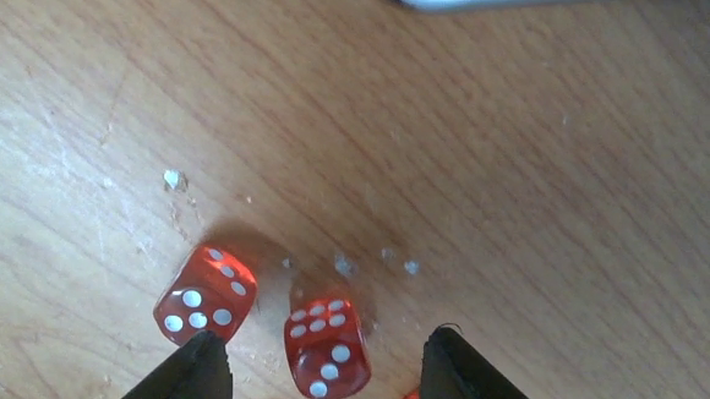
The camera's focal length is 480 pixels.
Suppose a detector swapped the horizontal pixel positions of the red die at <325, 342> and the dice at <211, 296>, with x growing rightward. Would the x-value it gives the red die at <325, 342> be too large or too small? Too small
Which has fewer pixel columns between it and the image's left edge: the red die at <325, 342> or the dice at <211, 296>? The dice
